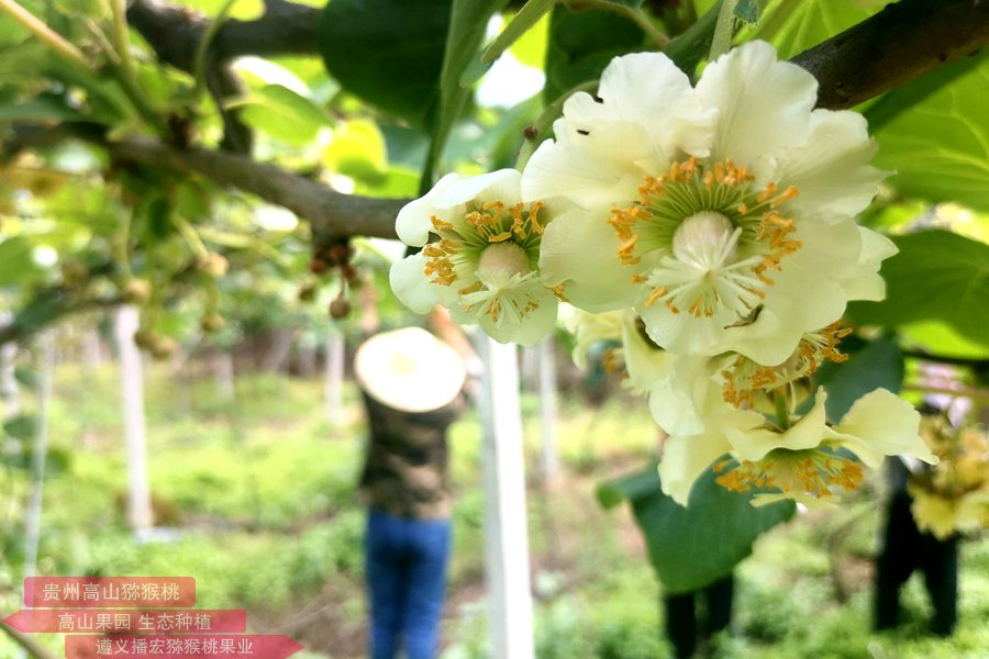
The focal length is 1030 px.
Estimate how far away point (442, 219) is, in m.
0.751
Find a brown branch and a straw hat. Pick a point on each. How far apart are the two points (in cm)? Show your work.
Brown branch: at (273, 188), depth ≈ 100.9 cm
Straw hat: at (409, 370), depth ≈ 312.7 cm
Gap in the image plane ≈ 26.7 cm
Depth gap = 312.7 − 100.9 = 211.8 cm
Straight-line distance = √(gap in the image plane² + depth gap²) = √(26.7² + 211.8²) = 213.5 cm
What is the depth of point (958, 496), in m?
1.139
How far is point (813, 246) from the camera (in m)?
0.704
